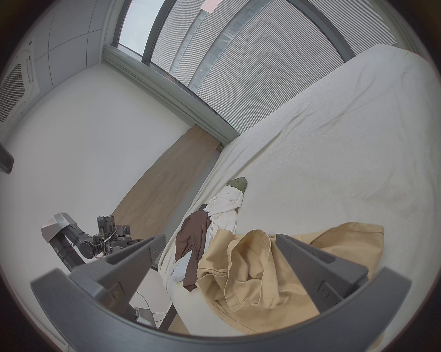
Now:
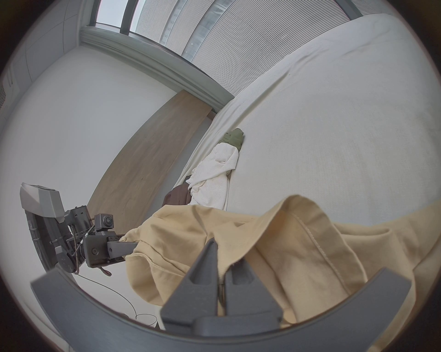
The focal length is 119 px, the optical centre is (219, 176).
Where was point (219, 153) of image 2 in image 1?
[230, 195]
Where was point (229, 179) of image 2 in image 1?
[236, 212]
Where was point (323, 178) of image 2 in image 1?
[281, 218]
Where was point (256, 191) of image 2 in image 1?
[252, 221]
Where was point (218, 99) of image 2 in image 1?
[225, 135]
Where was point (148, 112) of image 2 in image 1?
[165, 142]
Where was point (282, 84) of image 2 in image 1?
[275, 144]
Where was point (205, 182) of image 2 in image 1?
[222, 213]
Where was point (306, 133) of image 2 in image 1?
[280, 192]
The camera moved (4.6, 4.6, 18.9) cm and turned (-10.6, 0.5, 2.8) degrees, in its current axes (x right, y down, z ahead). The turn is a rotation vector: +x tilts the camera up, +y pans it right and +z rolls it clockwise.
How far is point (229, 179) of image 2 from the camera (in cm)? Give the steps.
Match in image 1: (236, 212)
Lens distortion: small
Corrected for the turn = (236, 212) rotated by (10.6, -0.5, -2.8) degrees = (235, 188)
Disparity in y = 188 - 179 = 9 px, too small to triangulate
Depth ~ 28.0 cm
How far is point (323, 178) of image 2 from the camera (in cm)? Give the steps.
Match in image 1: (281, 218)
Lens distortion: too large to triangulate
Depth ~ 10.7 cm
